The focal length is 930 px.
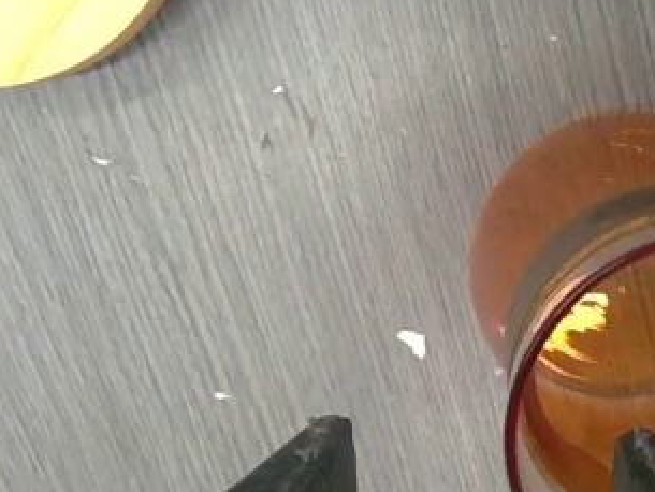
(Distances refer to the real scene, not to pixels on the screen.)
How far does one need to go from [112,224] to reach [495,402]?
0.414 ft

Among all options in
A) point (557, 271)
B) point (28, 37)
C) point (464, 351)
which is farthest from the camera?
point (464, 351)

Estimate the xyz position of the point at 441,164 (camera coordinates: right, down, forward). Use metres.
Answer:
(0.034, -0.023, 0.270)

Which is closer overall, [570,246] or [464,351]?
[570,246]

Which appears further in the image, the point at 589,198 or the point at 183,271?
the point at 183,271

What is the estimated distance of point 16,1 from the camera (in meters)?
0.256

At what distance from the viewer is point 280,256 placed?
0.934 feet

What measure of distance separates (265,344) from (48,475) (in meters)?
0.086

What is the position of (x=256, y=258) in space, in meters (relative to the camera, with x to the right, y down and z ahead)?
(-0.020, 0.004, 0.286)

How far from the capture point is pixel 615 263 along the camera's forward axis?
14.2cm

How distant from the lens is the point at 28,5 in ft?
0.840

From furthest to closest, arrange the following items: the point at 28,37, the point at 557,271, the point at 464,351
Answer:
the point at 464,351 → the point at 28,37 → the point at 557,271

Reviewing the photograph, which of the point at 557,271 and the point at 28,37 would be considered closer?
the point at 557,271

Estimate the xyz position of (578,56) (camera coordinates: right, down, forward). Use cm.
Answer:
(7.1, -5.3, 25.7)

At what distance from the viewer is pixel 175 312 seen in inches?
11.61

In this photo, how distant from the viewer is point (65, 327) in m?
0.302

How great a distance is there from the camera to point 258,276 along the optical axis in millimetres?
287

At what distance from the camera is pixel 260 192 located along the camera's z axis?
0.282 m

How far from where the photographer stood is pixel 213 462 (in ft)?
0.995

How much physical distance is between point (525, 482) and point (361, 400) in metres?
0.140

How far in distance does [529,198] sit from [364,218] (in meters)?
0.049

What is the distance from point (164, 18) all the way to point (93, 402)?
0.119m
